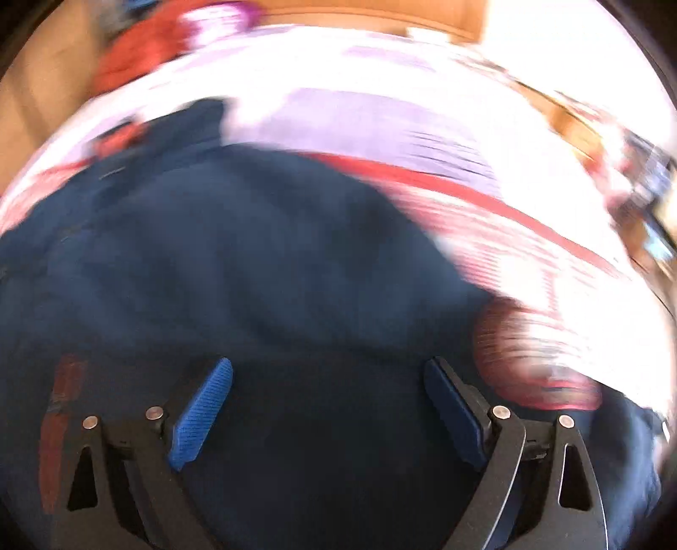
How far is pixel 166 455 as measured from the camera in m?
0.047

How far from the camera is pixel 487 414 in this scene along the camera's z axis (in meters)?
0.068

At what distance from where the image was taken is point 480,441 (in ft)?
0.190

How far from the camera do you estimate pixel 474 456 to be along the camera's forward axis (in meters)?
0.057

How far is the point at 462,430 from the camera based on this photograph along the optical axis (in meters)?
0.071

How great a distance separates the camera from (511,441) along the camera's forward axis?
52 millimetres

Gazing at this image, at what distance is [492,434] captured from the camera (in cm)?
6.1

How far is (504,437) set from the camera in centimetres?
5.5
